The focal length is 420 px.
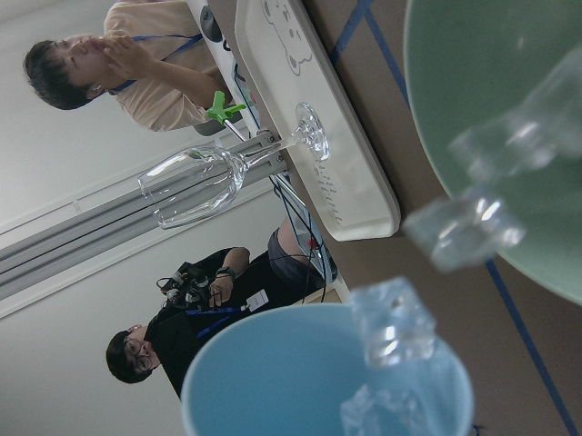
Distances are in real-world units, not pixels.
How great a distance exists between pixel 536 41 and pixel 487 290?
18.4cm

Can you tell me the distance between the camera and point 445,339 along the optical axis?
412mm

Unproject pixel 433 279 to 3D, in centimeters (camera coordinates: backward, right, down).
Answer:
(-37.6, 12.6, 5.2)

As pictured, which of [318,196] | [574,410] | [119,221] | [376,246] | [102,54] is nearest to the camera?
[574,410]

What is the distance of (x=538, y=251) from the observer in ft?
0.536

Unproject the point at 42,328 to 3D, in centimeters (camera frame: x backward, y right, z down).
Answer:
(-233.5, -138.0, 59.8)

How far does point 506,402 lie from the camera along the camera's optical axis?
0.354 metres

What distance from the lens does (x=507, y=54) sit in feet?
0.571

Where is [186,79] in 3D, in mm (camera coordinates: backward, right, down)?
(-1380, -341, -461)

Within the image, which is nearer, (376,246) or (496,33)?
(496,33)

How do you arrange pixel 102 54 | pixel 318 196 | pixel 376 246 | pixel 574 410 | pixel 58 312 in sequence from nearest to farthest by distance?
pixel 574 410 < pixel 376 246 < pixel 318 196 < pixel 102 54 < pixel 58 312

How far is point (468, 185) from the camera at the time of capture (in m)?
0.185

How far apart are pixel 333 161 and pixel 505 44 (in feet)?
0.971

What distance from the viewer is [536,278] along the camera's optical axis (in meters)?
0.157

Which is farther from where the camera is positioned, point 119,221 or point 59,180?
point 59,180

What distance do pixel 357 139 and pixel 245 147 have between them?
0.315 meters

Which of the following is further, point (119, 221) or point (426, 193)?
point (119, 221)

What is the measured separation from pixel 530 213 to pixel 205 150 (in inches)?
13.11

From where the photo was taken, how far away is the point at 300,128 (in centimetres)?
48.7

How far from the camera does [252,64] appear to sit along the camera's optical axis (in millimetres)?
566

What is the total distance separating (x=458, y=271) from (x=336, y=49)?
7.96 inches

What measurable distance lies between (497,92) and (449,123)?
23mm

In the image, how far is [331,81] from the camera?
1.181ft
